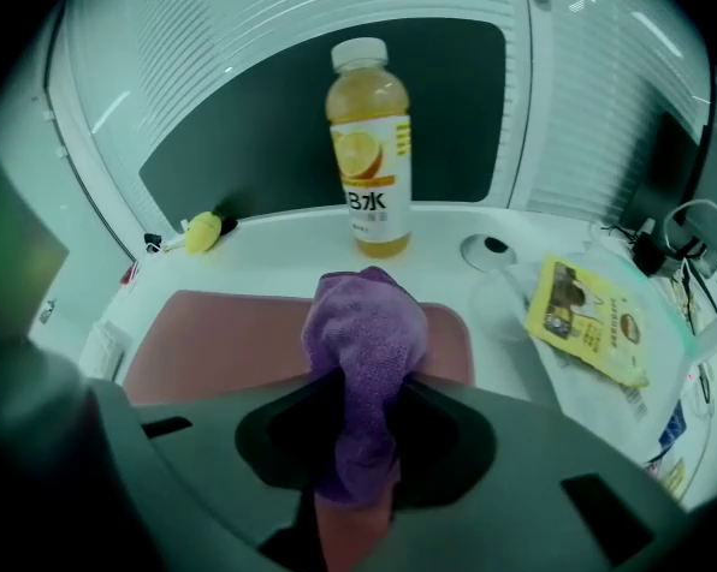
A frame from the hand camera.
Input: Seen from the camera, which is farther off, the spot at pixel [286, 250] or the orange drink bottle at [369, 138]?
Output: spot at pixel [286, 250]
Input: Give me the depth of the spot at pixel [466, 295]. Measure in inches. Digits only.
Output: 5.8
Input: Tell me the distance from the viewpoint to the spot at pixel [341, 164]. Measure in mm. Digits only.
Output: 134
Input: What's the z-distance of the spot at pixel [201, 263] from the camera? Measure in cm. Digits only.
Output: 28.8
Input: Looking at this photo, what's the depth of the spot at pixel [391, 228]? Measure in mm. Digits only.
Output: 167
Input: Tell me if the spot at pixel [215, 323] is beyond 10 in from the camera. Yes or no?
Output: No.
